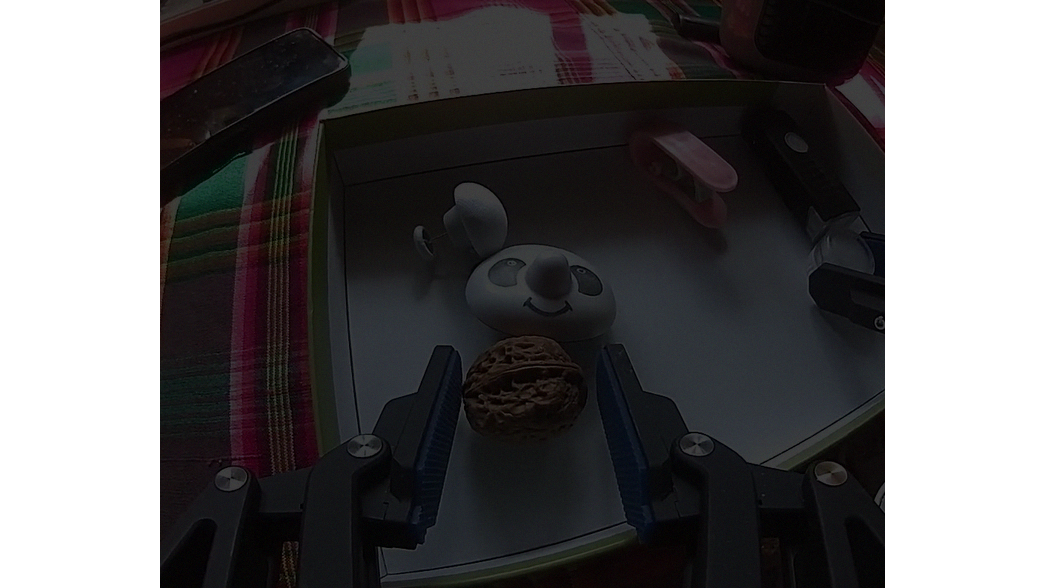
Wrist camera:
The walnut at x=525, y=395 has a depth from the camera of 107 mm.
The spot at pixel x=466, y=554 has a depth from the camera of 112 mm.
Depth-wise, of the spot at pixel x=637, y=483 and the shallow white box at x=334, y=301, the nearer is the spot at pixel x=637, y=483.
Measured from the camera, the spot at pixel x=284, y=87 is 190 mm away.
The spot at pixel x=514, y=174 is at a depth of 179 mm.
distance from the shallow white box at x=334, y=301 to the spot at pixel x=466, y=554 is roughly 83 mm
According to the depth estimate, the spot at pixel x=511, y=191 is 175 mm from the camera.
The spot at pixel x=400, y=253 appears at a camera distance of 158 mm.
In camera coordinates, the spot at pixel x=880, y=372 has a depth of 144 mm.
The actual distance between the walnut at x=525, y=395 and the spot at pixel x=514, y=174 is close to 102 mm.
